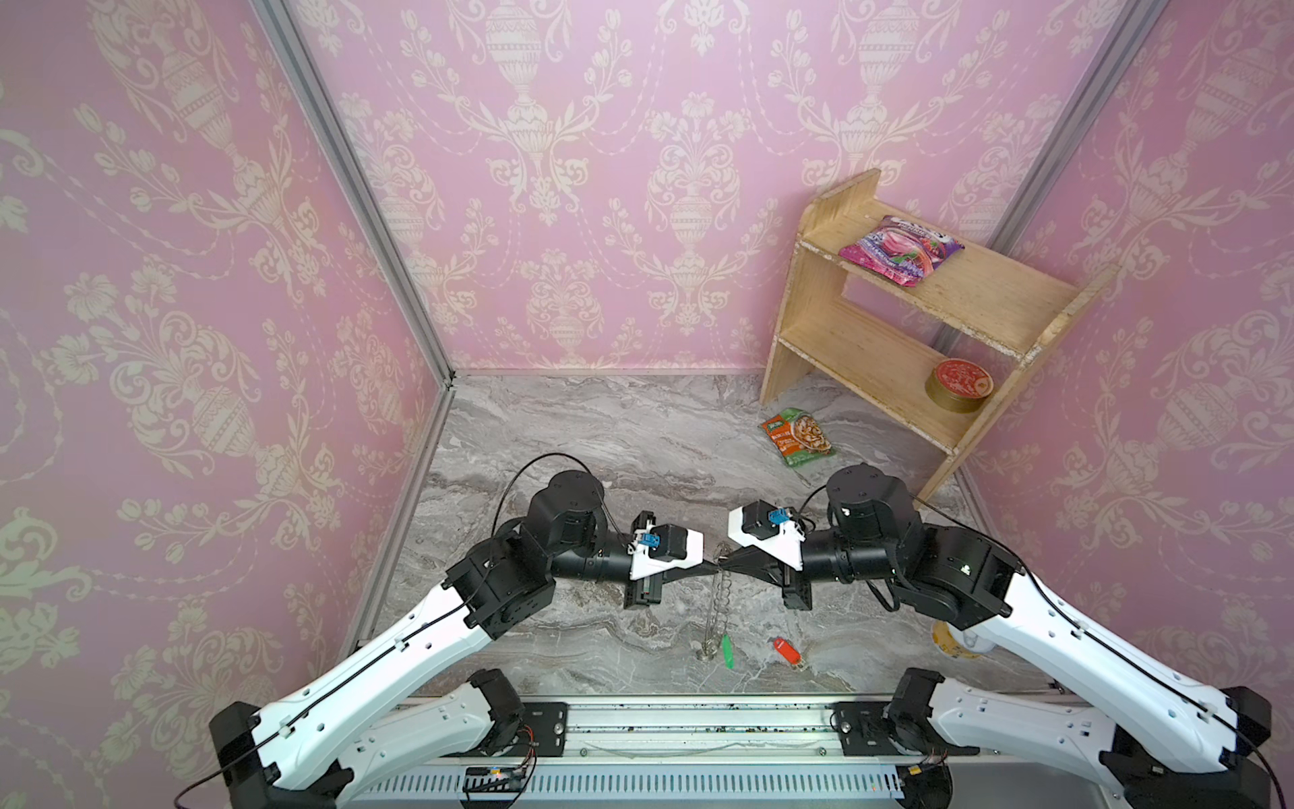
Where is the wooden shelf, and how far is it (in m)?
(888, 310), 1.080 m
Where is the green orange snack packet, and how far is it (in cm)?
(795, 435), 109.5 cm
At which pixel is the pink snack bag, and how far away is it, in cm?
(901, 251), 76.3 cm
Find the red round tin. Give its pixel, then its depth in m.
(957, 386), 0.863 m
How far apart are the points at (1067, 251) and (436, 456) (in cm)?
125.6
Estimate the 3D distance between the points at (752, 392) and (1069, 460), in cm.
60.2
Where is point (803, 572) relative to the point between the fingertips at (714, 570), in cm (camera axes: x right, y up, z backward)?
9.1, 1.2, 4.7
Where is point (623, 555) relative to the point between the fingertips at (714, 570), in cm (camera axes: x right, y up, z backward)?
-10.3, 3.0, 5.0
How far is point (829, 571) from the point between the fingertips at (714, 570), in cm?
13.0
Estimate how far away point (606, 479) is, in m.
1.04
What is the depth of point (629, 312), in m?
1.14
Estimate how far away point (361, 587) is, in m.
0.93
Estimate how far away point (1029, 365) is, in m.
0.66
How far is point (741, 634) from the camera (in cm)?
83.8
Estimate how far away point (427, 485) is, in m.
1.04
